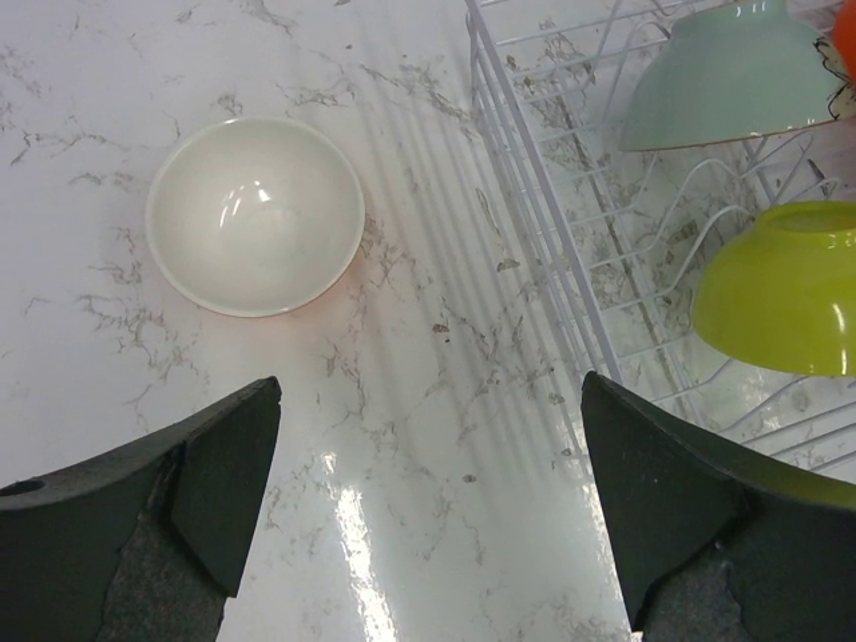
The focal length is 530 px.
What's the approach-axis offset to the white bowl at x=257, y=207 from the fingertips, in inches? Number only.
8
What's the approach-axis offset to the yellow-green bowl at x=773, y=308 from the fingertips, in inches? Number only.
3
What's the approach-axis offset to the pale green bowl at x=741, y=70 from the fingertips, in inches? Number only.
7
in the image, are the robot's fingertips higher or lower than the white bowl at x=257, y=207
lower
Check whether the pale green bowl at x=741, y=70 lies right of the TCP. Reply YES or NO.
YES
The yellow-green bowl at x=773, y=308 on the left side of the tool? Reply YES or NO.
NO
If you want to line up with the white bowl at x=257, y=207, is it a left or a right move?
left
